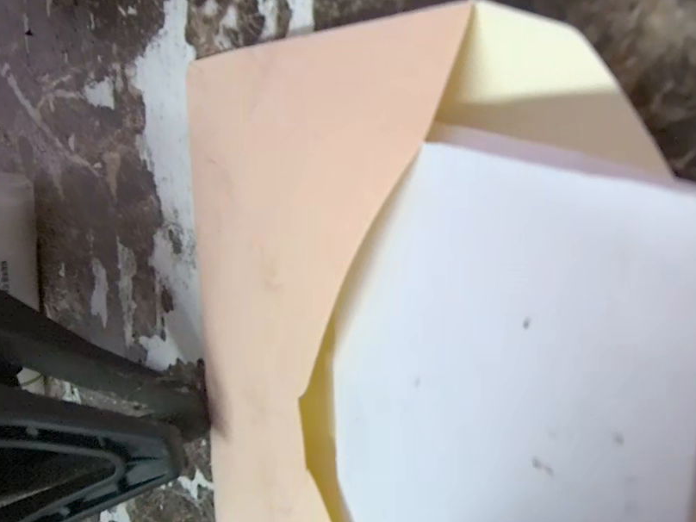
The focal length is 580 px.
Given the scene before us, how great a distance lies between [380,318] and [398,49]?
46mm

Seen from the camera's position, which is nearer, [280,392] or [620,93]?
[620,93]

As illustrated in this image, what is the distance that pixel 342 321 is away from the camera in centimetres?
12.4

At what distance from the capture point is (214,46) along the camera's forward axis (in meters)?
0.170

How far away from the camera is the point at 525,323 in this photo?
83 millimetres

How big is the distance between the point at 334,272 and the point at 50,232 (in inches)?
7.68

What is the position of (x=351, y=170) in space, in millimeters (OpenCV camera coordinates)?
(2, -16, 116)

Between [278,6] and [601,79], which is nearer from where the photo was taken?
[601,79]

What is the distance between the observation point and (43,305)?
0.302 metres

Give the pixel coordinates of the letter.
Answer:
(533,392)

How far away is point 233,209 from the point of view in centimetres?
15.6

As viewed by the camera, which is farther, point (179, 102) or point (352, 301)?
point (179, 102)

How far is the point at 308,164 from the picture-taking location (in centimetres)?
12.7

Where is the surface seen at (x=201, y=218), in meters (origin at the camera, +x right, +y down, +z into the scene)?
(-0.037, -0.011, 0.178)

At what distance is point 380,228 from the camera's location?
11.0 cm

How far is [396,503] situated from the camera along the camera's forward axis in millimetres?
114

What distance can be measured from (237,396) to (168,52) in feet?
0.308

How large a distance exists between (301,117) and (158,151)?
0.282ft
